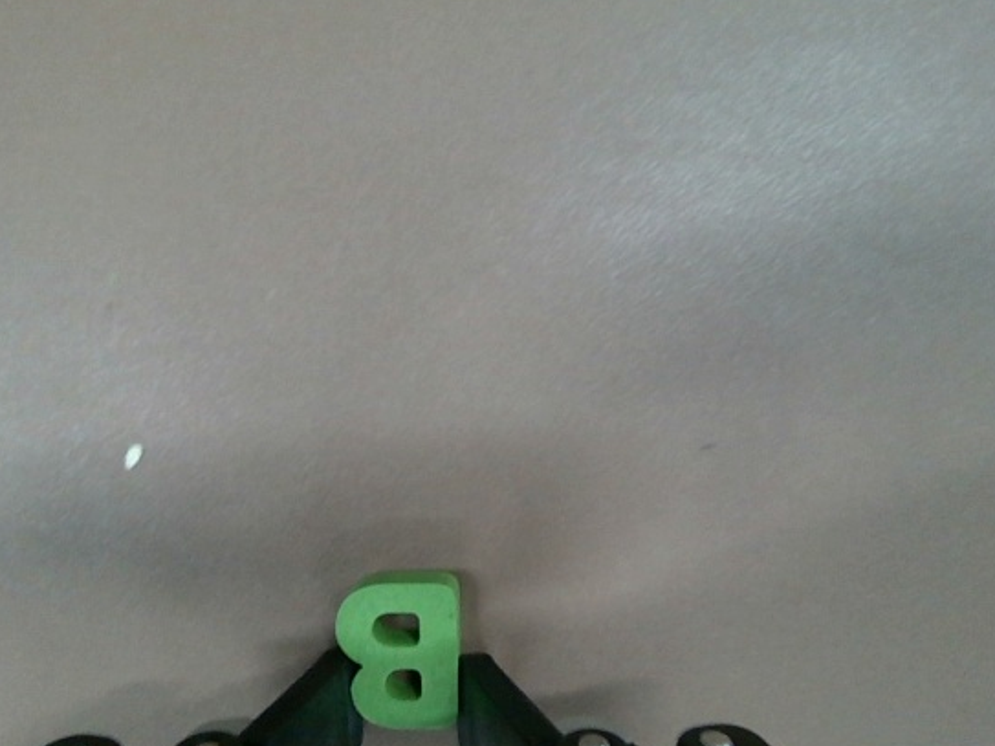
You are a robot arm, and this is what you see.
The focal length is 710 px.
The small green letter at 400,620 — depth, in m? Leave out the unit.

0.149

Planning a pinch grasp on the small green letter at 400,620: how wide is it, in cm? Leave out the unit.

2.3

